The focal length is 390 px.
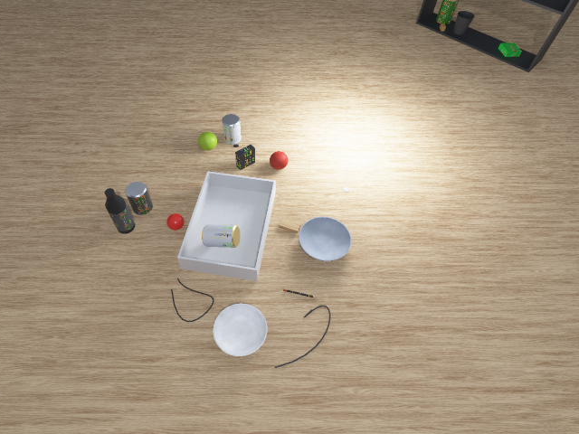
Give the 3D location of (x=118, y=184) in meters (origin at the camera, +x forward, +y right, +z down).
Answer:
(1.498, -0.664, -0.125)

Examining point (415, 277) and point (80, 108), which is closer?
point (415, 277)

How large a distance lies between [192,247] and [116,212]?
274mm

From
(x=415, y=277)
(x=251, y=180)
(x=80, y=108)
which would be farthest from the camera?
(x=80, y=108)

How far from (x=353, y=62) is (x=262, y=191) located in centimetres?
99.3

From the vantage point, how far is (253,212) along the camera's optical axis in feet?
4.770

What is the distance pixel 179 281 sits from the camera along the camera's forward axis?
4.169 feet

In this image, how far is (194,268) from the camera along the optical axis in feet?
4.211

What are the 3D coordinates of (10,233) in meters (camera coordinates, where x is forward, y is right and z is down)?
(1.340, -0.987, 0.060)

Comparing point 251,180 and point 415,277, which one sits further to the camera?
point 251,180

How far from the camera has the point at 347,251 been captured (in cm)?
133.5

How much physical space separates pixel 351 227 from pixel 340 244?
94 millimetres

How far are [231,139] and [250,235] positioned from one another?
1.534 ft

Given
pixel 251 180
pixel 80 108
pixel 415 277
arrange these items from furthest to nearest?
pixel 80 108 → pixel 251 180 → pixel 415 277

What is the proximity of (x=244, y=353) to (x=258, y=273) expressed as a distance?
26.7 cm

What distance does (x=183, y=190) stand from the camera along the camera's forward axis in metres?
1.501

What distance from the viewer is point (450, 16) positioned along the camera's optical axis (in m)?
2.268

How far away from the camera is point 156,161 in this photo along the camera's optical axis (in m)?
1.581

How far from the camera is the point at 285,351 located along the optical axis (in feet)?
3.827

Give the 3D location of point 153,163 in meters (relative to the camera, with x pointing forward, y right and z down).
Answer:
(1.575, -0.555, -0.219)

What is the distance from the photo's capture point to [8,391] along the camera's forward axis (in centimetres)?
104.7

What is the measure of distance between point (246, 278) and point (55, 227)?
0.720 metres
